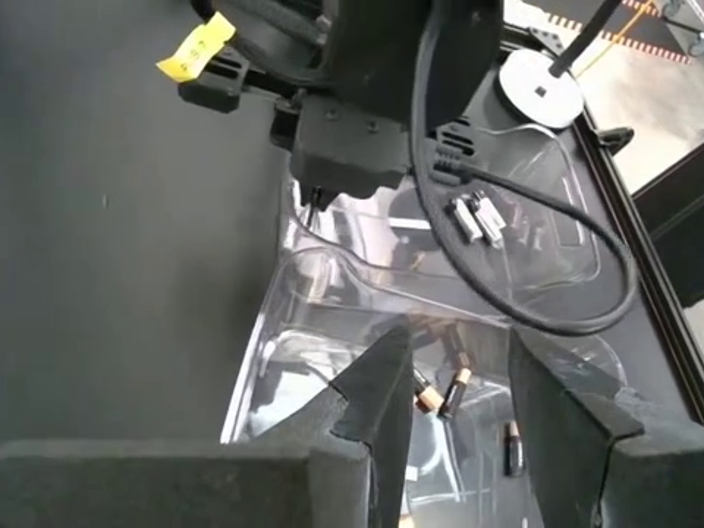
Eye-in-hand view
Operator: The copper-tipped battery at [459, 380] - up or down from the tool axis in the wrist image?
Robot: Down
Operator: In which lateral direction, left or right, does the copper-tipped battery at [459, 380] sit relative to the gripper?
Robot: Right
